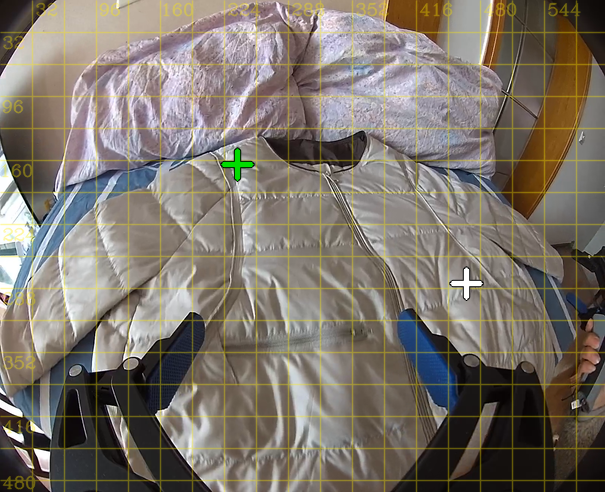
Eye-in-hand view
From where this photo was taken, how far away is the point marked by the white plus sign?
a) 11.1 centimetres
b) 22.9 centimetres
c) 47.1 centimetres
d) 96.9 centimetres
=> b
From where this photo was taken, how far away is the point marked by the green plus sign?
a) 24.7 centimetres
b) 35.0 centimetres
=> b
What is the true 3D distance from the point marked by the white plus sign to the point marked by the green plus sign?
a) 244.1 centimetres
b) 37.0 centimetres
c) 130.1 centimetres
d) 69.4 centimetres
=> b
